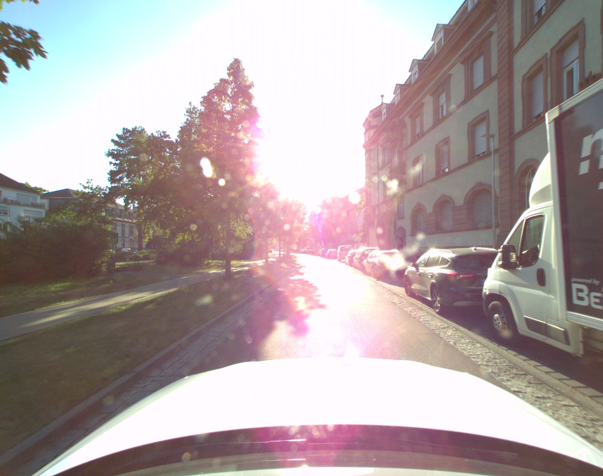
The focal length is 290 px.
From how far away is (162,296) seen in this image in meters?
8.78

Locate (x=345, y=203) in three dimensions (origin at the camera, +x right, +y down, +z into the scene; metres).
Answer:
(11.93, -8.87, 77.59)

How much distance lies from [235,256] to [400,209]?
1980 centimetres

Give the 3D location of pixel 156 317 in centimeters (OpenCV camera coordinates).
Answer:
(-295, 164, 627)

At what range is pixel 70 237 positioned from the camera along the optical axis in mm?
12948

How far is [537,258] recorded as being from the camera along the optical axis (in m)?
3.45

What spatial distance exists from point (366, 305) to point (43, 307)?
26.8 ft

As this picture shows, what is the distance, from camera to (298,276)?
16839 mm

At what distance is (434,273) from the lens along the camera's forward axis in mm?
6768

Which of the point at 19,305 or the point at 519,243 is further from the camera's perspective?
the point at 19,305

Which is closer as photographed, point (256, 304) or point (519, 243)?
point (519, 243)

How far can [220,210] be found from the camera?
13.4 metres

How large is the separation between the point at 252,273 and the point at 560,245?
14049 mm

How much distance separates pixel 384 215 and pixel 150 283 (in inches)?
1010

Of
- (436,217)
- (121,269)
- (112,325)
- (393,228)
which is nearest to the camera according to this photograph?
(112,325)

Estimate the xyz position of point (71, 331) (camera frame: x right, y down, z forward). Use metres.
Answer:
(-3.91, 1.60, 5.31)

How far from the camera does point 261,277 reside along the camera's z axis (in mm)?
14603

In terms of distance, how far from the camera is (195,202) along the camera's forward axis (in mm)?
12248

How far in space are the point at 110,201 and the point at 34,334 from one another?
51740mm

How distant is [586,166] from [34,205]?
75.4 metres

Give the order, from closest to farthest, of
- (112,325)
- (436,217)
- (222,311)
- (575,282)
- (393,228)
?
(575,282)
(112,325)
(222,311)
(436,217)
(393,228)

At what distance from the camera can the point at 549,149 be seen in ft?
10.2

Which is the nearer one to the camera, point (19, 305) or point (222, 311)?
point (222, 311)
